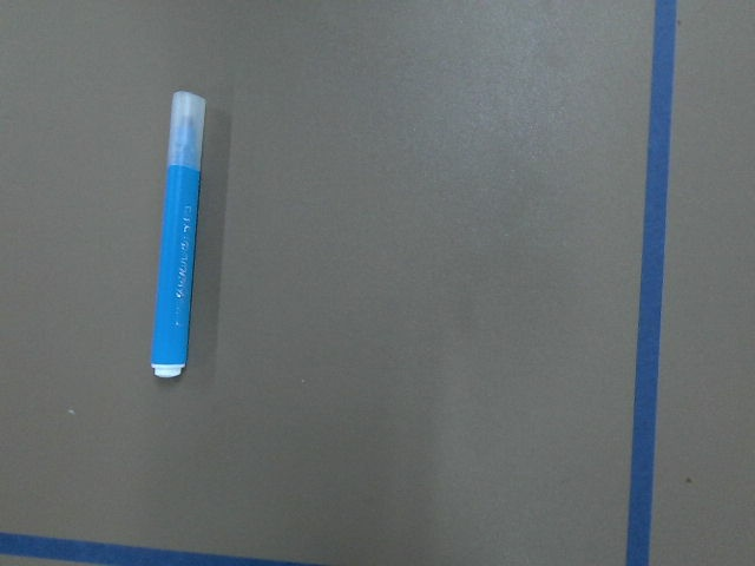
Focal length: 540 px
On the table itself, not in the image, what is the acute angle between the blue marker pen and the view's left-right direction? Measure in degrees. 87
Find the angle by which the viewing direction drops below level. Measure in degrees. 85
